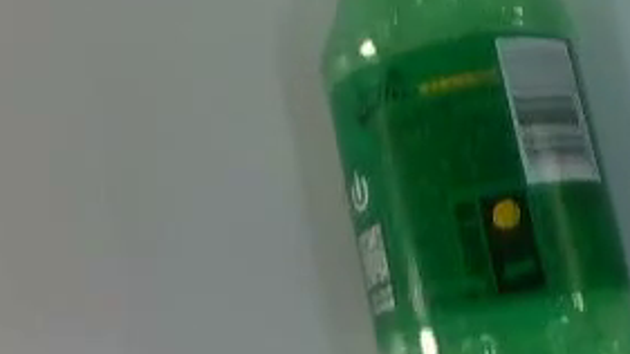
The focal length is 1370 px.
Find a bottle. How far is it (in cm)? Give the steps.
Pixel: (489, 245)
Opposite edges: (360, 253), (608, 203)
Size in the image = √((608 − 360)² + (253 − 203)²) = 253 px
Actual size ≈ 5.6 cm
Distance = focal length × actual size / size in the image = 1370 × 5.6 / 253 = 30.3 cm
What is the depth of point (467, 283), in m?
0.287
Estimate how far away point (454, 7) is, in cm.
30.4
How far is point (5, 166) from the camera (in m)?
0.359
